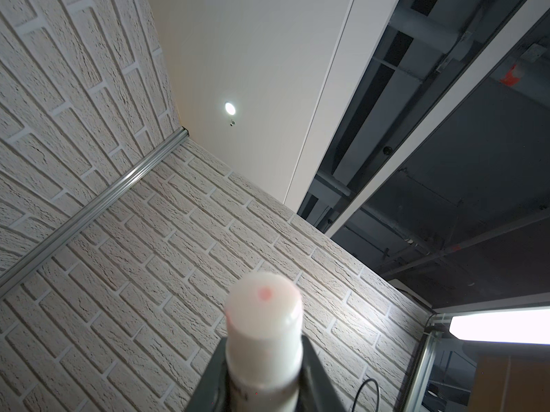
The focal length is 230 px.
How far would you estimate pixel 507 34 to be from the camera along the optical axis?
0.904m

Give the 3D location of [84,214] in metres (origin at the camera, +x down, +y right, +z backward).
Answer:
(0.023, -0.557, -0.648)

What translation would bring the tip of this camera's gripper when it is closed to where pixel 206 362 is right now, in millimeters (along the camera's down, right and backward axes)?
(313, -167, -466)

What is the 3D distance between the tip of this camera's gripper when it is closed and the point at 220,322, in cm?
57.6

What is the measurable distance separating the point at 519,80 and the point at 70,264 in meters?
1.879

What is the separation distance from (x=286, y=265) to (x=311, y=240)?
11.2 cm

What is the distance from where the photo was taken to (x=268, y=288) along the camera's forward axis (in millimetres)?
71

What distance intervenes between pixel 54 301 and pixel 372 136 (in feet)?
7.009

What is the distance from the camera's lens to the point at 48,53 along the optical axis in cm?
42.5

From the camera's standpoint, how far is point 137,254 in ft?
2.112

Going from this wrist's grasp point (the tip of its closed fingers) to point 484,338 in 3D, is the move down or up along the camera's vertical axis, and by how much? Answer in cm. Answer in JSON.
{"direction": "down", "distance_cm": 20.6}

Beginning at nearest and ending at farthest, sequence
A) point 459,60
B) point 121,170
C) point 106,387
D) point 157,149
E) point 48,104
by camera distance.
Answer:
point 48,104, point 106,387, point 121,170, point 157,149, point 459,60

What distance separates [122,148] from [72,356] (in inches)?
20.41

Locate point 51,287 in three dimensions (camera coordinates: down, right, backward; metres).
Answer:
(0.202, -0.595, -0.580)

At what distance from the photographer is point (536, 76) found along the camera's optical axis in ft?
3.552

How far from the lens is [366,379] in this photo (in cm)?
59.5

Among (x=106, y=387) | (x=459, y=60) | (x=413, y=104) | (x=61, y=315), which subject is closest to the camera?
(x=106, y=387)

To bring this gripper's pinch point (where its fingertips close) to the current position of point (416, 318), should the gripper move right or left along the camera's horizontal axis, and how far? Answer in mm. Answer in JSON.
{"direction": "right", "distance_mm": 409}

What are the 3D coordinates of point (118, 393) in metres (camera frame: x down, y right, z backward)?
(0.408, -0.365, -0.509)

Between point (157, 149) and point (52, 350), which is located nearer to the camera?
point (52, 350)

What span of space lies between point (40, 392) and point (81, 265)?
272 millimetres

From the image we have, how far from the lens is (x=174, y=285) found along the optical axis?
24.43 inches

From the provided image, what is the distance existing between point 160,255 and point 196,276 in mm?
122

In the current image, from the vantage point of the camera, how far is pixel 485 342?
0.497m

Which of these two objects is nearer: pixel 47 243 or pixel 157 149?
pixel 47 243

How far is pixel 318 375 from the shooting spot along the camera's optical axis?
71mm

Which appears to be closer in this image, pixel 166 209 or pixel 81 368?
pixel 81 368
